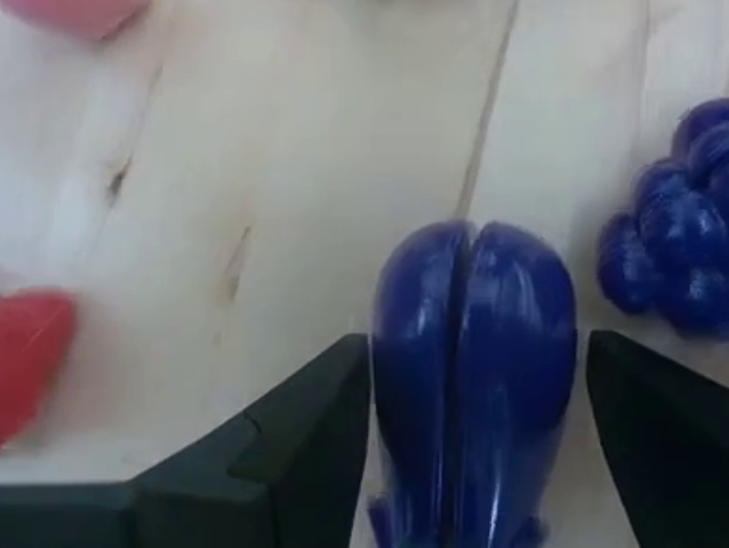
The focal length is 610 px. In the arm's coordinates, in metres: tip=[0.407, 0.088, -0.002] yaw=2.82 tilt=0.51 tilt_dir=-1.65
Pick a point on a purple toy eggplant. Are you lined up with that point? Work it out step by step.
Purple toy eggplant: at (471, 337)
Going straight down, the gripper lands at: (481, 353)
Offset right in the image ≈ -0.001 m
Offset up in the image ≈ 0.003 m
Image right, in the arm's axes = (cos(yaw), sin(yaw)) = (cos(2.82), sin(2.82)) = (-0.949, 0.316)
Image up, in the arm's axes = (-sin(yaw), cos(yaw)) = (-0.316, -0.949)
Move = offset right · image right + offset up · image up = -0.001 · (-0.949, 0.316) + 0.003 · (-0.316, -0.949) = (0.000, -0.003) m
New position = tip + move = (0.407, 0.088) + (0.000, -0.003) = (0.407, 0.085) m
Length of the move = √(0.000² + (-0.003)²) = 0.003 m
Lined up (within 0.02 m)? 0.003 < 0.02, so yes
